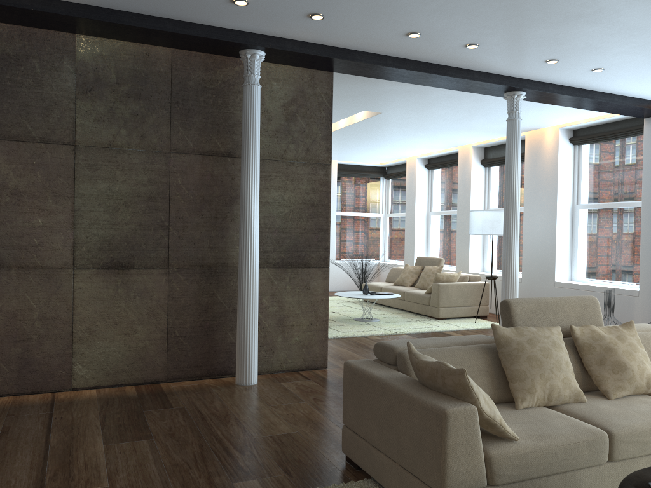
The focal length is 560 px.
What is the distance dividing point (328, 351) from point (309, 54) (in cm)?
321

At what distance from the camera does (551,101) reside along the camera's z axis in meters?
6.47

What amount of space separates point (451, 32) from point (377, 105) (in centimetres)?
268

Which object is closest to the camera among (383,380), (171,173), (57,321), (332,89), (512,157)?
(383,380)

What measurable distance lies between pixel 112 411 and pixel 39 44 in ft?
9.53

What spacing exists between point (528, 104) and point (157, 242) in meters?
4.86

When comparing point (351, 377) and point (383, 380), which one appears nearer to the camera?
point (383, 380)

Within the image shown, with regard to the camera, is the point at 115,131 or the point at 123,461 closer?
the point at 123,461

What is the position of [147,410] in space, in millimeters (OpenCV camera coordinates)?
(-1306, 1227, 4145)

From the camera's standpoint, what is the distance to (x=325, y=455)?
3368 millimetres

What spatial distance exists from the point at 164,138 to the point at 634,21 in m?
3.87

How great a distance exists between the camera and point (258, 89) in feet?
16.1

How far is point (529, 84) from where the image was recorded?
19.5ft

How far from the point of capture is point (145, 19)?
4362 mm

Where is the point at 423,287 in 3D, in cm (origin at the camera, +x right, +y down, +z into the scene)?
(170, 76, 985)

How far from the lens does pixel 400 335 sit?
24.6 feet

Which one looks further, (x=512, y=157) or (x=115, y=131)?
(x=512, y=157)

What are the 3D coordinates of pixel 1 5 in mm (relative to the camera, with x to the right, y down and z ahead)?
(-2285, -1684, 3978)

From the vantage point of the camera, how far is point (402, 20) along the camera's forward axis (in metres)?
4.37

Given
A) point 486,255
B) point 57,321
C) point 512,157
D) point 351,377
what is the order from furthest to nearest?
1. point 486,255
2. point 512,157
3. point 57,321
4. point 351,377

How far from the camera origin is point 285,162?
209 inches

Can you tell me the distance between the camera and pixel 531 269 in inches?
354

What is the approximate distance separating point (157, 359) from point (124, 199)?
1.40m
